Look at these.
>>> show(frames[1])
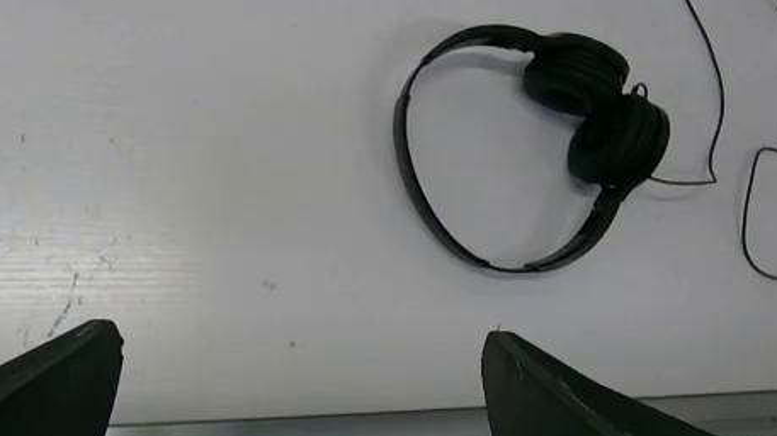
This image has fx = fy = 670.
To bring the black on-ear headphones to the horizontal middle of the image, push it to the left.
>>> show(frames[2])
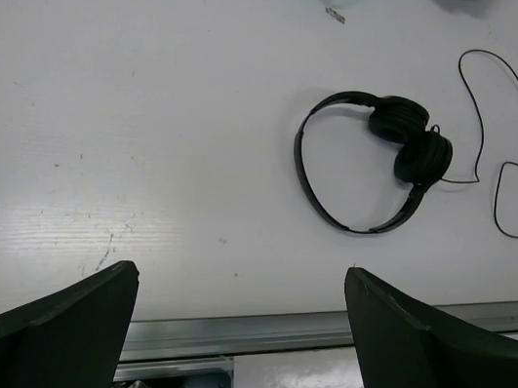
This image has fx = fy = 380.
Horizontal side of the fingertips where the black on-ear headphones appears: right
